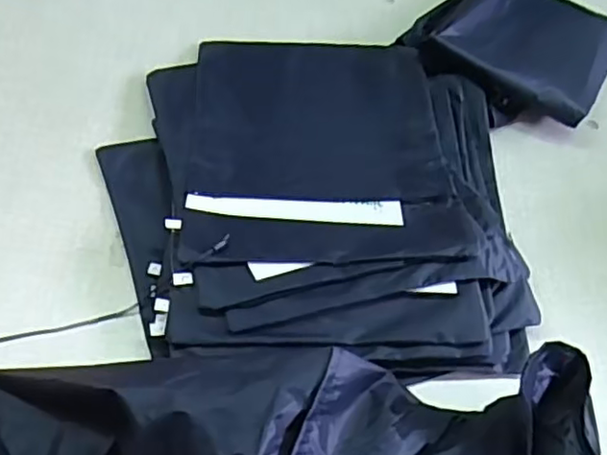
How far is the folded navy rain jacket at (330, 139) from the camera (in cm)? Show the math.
Endpoints: (183, 228), (480, 229)
Physical size ~ 32.4 cm
Size in the image = sqrt((480 - 183)**2 + (229 - 228)**2) = 297 px
Focal length ~ 650 px
Depth = focal length * physical size / size in the image = 650 * 32.4 / 297 = 70.9 cm
